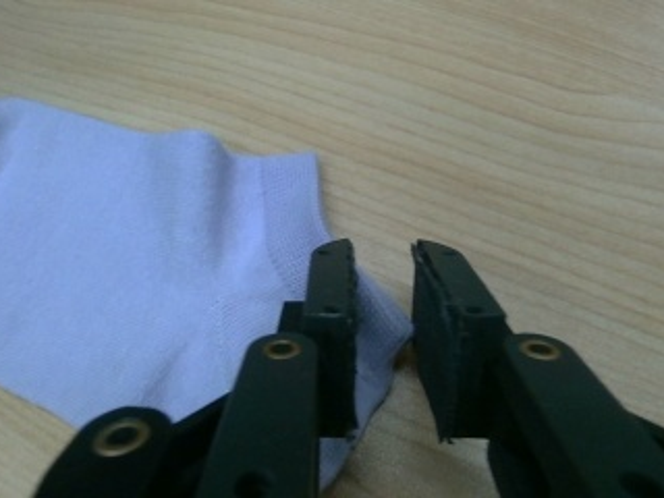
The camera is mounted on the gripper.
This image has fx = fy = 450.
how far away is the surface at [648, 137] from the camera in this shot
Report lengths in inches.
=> 5.2 in
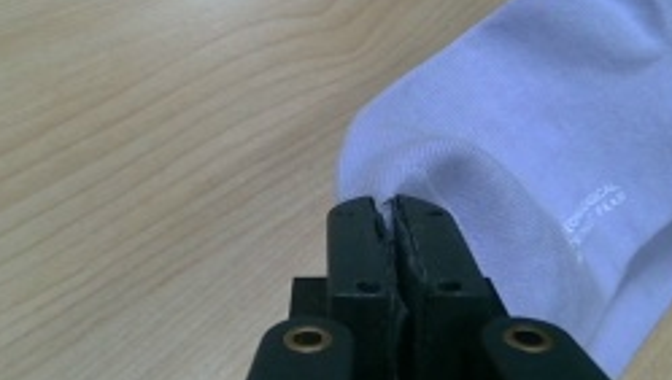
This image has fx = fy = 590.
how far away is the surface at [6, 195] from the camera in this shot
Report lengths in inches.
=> 7.4 in
